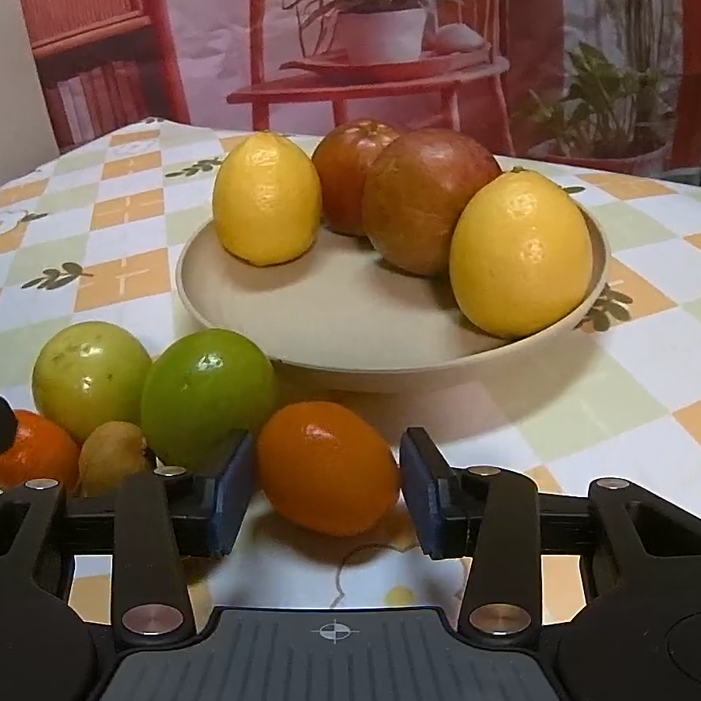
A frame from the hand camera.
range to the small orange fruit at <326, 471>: 137 millimetres
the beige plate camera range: 263 millimetres
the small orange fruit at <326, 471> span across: 38 millimetres
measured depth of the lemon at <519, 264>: 204 millimetres
